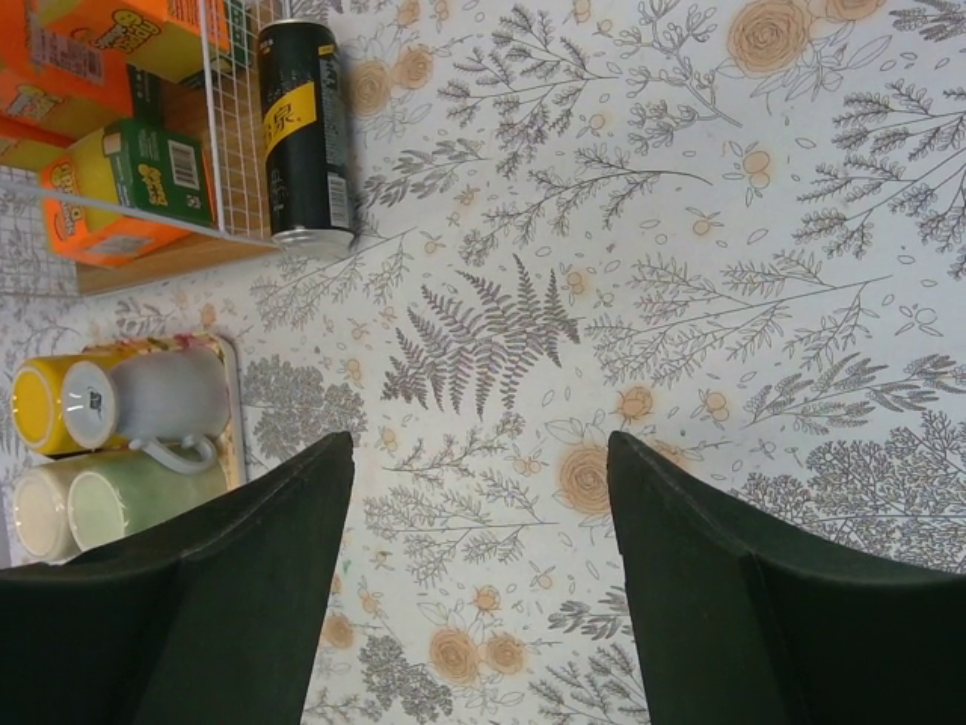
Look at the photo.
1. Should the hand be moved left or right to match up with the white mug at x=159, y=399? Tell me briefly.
Left, judging by the image.
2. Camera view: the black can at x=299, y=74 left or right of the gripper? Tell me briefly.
The black can? left.
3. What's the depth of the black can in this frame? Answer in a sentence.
I'd say 15.2 inches.
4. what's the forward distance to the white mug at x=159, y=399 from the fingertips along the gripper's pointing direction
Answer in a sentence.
I'd say 7.6 inches.
